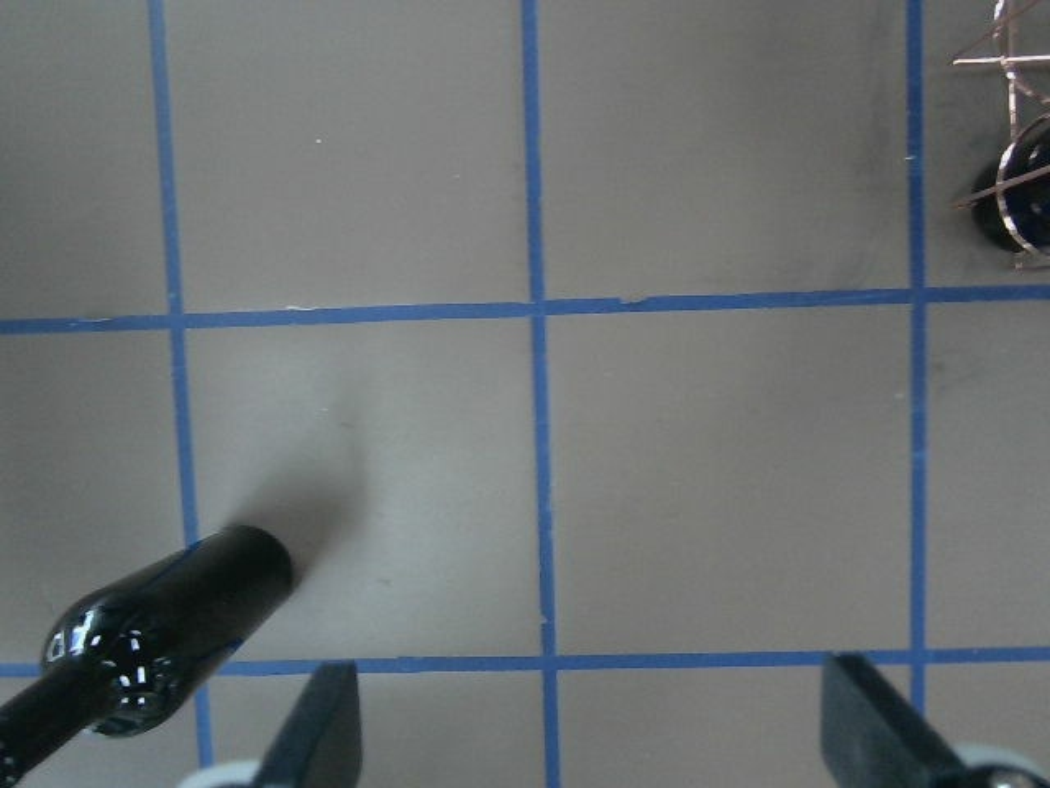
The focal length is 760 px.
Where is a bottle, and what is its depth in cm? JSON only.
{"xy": [128, 652], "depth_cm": 34.4}
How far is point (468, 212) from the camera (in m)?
0.49
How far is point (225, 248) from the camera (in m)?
0.50
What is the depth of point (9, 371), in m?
0.51
